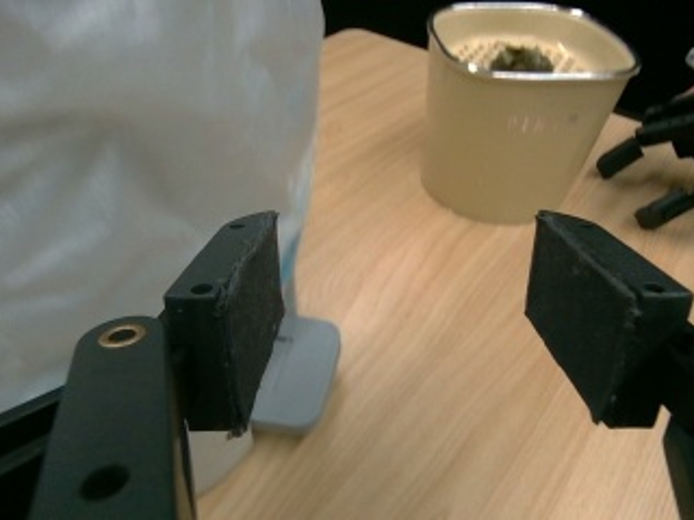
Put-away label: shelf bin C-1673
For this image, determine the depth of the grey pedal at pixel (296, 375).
0.259 m
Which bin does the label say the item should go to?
Bin C-1673
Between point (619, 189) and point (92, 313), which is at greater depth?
point (619, 189)
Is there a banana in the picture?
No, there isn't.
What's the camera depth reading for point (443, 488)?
0.244 m
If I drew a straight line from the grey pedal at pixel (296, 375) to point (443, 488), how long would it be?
0.098 m
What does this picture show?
Two black gripper jaws are open in front of a beige container, with a pale plastic bag and a grey pedal-like piece on the left.
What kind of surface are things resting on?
They are on a light wood-grain surface.
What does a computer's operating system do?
It manages the computer's hardware and lets other programs run on it.
